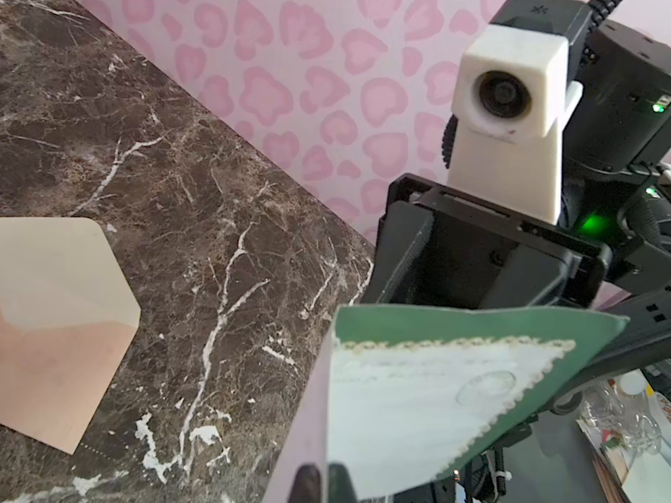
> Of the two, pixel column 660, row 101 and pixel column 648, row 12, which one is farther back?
pixel column 648, row 12
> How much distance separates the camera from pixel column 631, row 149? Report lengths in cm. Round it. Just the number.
24
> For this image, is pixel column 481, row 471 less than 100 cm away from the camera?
yep
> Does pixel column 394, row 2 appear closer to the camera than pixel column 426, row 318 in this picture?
nope
